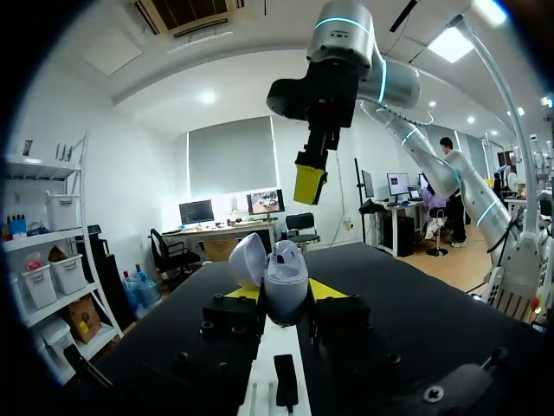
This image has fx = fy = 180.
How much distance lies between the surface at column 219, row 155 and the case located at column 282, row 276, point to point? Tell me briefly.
Looks like 307.0 cm.
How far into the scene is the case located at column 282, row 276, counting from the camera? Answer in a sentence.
It's roughly 9.5 cm from the lens.
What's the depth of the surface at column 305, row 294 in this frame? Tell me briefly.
Depth: 9.6 cm.
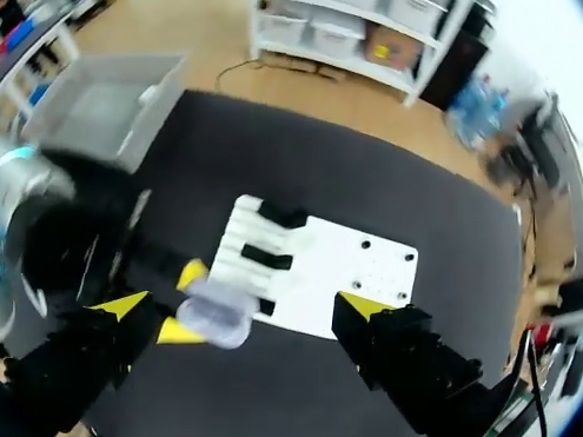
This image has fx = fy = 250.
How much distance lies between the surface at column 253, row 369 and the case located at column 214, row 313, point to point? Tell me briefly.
Looks like 19.9 cm.
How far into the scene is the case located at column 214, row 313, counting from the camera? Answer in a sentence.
It's roughly 14.9 cm from the lens.
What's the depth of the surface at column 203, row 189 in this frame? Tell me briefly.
Depth: 36.0 cm.
